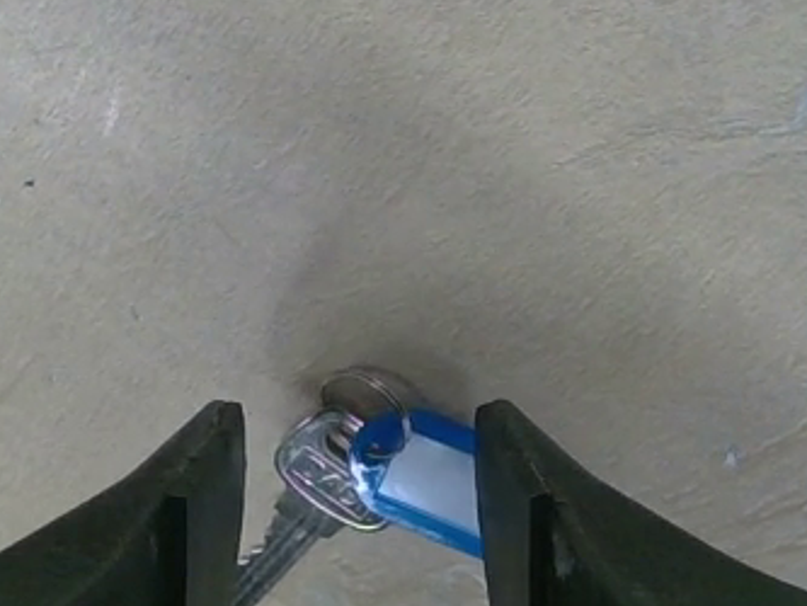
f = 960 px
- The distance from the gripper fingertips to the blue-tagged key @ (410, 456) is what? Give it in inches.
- 0.6in
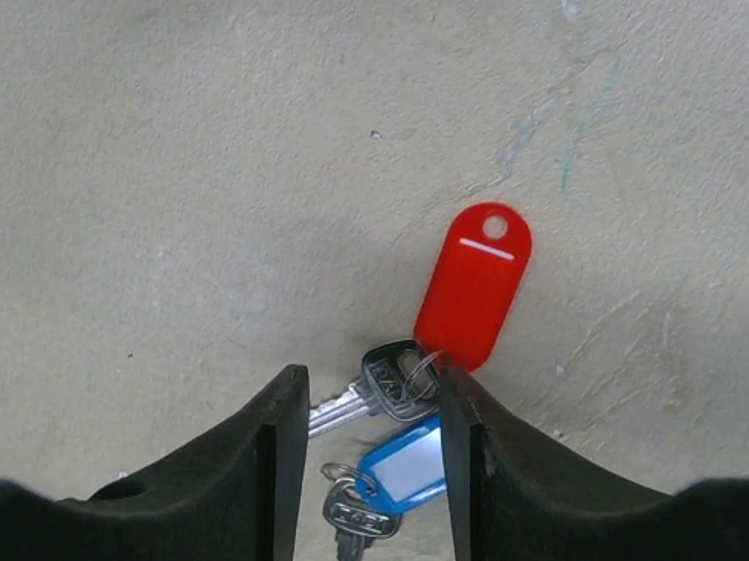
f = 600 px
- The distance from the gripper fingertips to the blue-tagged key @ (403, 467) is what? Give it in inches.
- 1.6in
